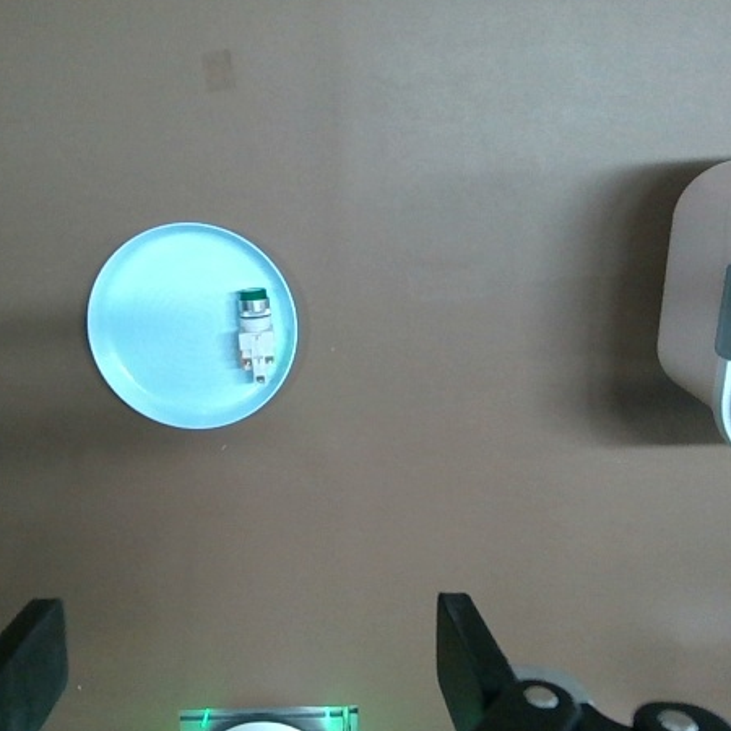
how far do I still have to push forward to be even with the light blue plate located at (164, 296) Close to 404 millimetres.
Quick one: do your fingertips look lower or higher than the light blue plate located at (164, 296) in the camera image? The fingertips are lower in the camera image.
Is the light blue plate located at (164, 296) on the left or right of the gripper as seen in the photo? From what I can see, left.
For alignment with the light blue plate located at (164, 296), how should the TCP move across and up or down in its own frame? Move 105 millimetres to the left and 94 millimetres up.
